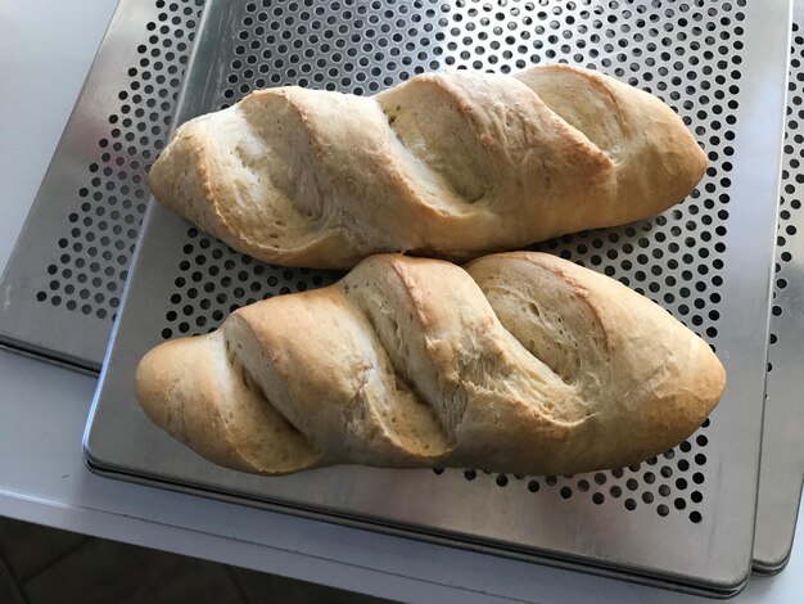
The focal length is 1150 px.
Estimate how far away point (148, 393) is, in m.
0.575
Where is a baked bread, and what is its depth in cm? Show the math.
Pixel: (439, 370)
Endpoints: (136, 386), (717, 360)
Span in pixels = sqrt((717 - 136)^2 + (386 - 360)^2) = 582 px
Physical span ≈ 28.0 cm
Depth = focal length * physical span / span in pixels = 1150 * 28.0 / 582 = 55.3 cm
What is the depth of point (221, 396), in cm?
56.3
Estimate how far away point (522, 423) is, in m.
0.537
